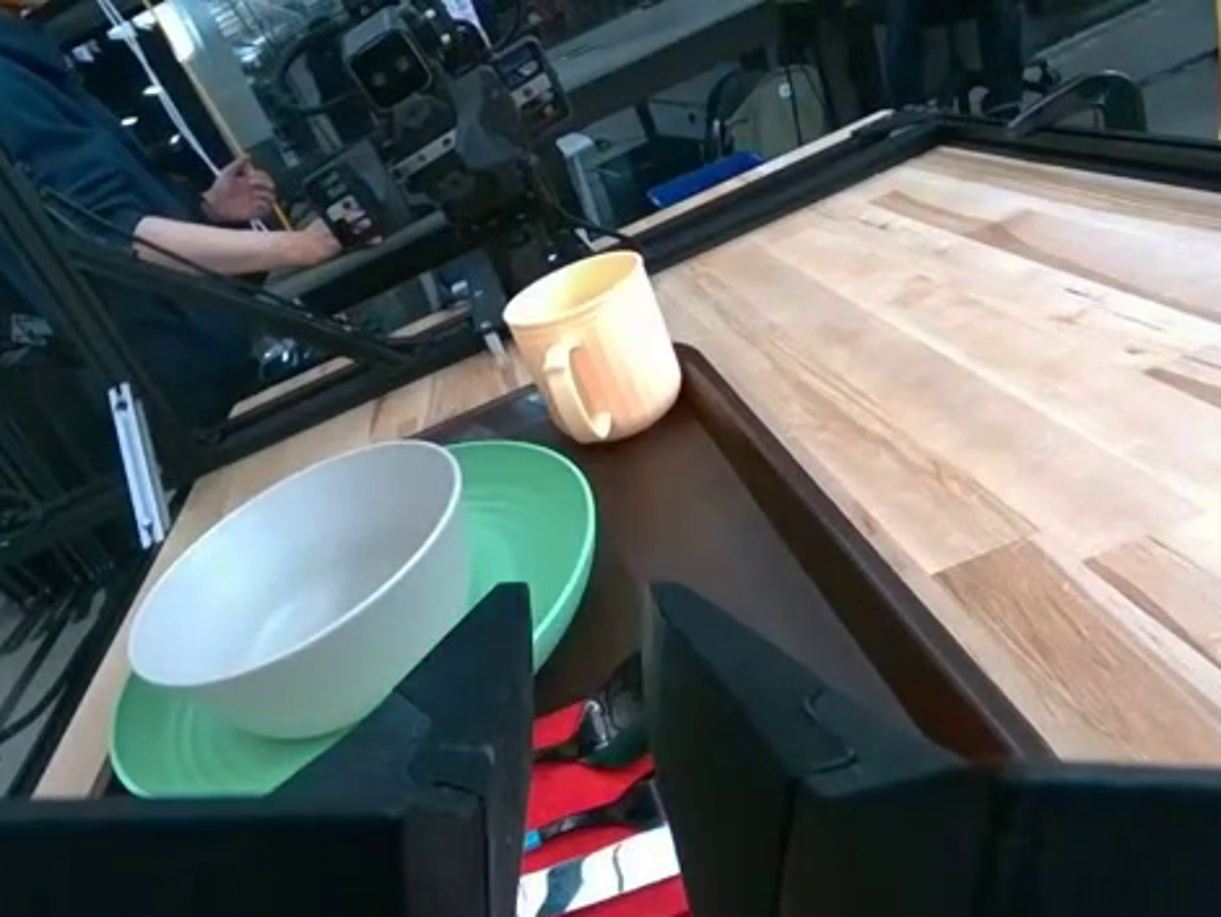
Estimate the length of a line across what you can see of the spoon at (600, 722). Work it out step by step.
Physical size ~ 2.8 cm
Opposite edges: (581, 703), (635, 757)
Apparent size = sqrt((635 - 581)**2 + (757 - 703)**2) = 76 px
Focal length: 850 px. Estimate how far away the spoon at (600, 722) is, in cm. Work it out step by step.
Distance from the camera = focal length * physical size / apparent size = 850 * 2.8 / 76 = 31.3 cm
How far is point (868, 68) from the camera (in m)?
3.010
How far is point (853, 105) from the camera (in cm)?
295.0
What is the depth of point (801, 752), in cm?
6.2
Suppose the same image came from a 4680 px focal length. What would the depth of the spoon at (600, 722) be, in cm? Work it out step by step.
Distance from the camera = focal length * physical size / apparent size = 4680 * 2.8 / 76 = 172.4 cm
